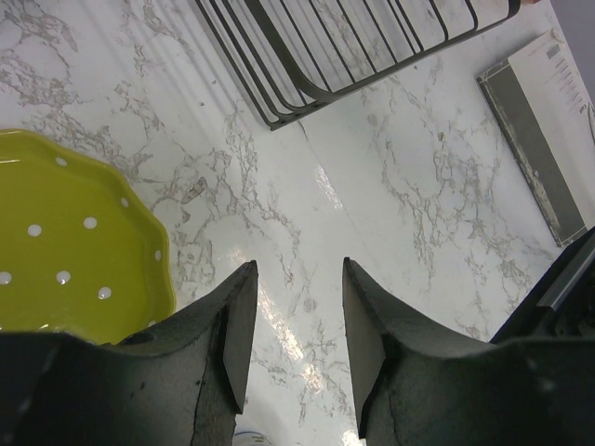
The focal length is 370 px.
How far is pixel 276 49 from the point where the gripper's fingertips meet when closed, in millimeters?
130

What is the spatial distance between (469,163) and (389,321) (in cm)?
39.8

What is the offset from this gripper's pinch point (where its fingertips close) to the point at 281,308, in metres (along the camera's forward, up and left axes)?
(0.154, -0.052, 0.016)

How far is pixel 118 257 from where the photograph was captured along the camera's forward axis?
0.798ft

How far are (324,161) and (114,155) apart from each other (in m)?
0.174

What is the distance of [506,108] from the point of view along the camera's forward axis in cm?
45.8

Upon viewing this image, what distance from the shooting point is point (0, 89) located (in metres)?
0.233

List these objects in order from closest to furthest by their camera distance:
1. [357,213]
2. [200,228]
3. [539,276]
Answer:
[200,228], [357,213], [539,276]

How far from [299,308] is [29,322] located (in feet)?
0.616

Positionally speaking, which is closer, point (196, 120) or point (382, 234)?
point (196, 120)

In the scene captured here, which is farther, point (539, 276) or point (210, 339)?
point (539, 276)

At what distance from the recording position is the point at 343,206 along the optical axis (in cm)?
34.2

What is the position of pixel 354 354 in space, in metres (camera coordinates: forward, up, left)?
(0.112, -0.040, -0.016)

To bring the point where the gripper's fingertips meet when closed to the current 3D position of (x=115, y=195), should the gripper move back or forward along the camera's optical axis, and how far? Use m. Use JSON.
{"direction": "forward", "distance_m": 0.092}

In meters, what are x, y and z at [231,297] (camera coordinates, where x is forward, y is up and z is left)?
(0.102, -0.021, 0.020)

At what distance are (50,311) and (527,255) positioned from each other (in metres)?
0.503

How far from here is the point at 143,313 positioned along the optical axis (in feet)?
0.809

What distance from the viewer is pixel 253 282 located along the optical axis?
0.133m

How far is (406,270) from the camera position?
368 millimetres

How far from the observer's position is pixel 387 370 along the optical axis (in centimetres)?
6.9

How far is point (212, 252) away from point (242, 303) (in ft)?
0.587

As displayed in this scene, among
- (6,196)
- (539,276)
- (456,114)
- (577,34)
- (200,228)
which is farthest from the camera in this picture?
(577,34)

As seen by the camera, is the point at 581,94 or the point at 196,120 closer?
the point at 196,120

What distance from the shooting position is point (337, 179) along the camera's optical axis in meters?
0.342

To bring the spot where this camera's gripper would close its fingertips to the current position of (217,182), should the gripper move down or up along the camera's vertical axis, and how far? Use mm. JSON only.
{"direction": "up", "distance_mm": 52}

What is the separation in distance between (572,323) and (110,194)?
55.4 cm

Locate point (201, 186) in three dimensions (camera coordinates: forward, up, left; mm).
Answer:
(284, 30, 79)
